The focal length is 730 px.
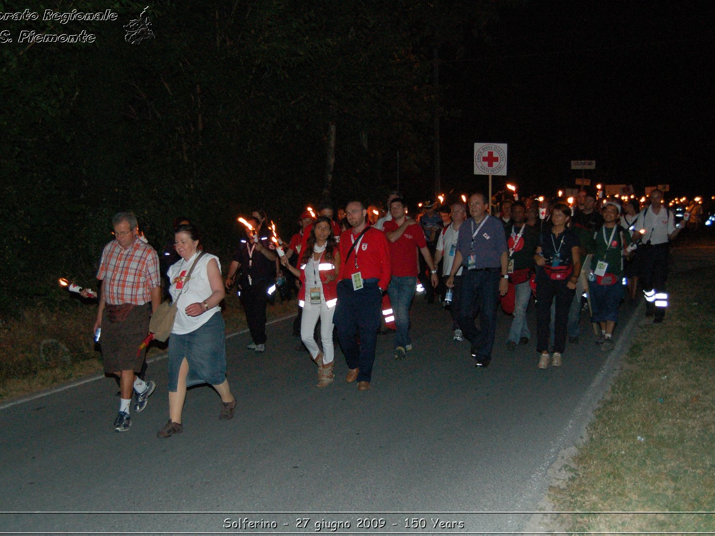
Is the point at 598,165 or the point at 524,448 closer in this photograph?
the point at 524,448

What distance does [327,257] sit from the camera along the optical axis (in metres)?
8.20

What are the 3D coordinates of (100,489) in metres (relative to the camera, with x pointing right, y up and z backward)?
(-1.90, -1.64, -5.40)

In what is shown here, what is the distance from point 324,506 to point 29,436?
338cm

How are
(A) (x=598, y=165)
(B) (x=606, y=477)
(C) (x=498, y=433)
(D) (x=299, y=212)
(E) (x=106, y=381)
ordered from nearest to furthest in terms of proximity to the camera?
(B) (x=606, y=477)
(C) (x=498, y=433)
(E) (x=106, y=381)
(D) (x=299, y=212)
(A) (x=598, y=165)

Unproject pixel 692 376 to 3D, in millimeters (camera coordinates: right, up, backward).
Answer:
(3682, -1188, -8147)

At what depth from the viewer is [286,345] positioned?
37.1 ft

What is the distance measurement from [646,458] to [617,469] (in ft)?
1.11

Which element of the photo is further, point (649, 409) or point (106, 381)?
point (106, 381)

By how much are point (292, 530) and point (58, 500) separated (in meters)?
1.78

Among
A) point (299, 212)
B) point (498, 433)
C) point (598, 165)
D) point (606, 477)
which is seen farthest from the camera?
point (598, 165)

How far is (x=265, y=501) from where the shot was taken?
513 centimetres

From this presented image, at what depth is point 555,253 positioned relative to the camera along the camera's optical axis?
9.20m

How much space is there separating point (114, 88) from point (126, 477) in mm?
10662

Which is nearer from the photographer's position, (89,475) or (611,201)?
(89,475)

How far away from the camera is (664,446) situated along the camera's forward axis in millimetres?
5858

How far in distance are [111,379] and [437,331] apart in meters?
5.31

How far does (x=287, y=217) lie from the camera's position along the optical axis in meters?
22.5

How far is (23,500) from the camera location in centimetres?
523

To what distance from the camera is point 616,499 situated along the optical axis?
488cm

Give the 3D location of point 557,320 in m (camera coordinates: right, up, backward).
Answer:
(2.54, -0.67, -9.38)

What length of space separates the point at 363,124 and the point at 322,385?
15.6 meters

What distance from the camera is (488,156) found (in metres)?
16.4
